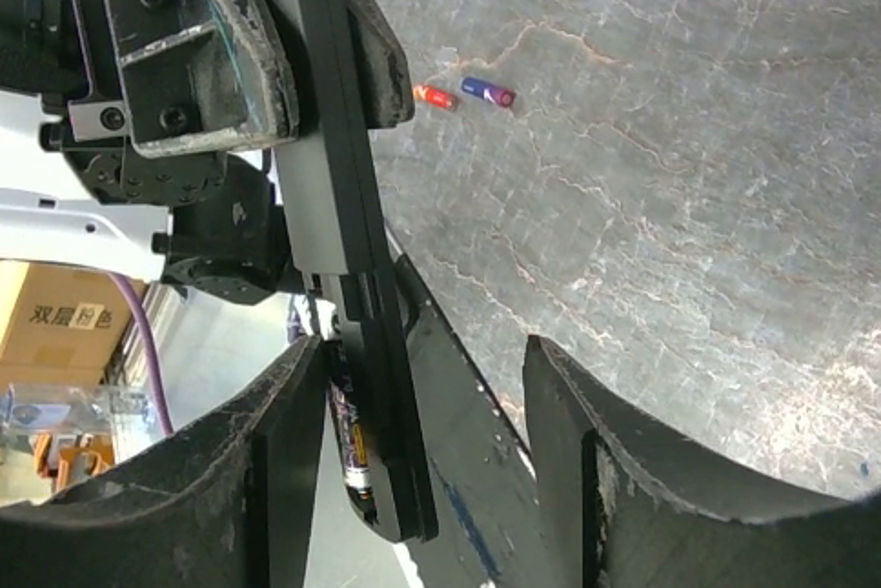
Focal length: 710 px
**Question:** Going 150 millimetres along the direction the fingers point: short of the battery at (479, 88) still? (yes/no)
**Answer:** yes

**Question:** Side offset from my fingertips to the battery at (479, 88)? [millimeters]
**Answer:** right: 35 millimetres

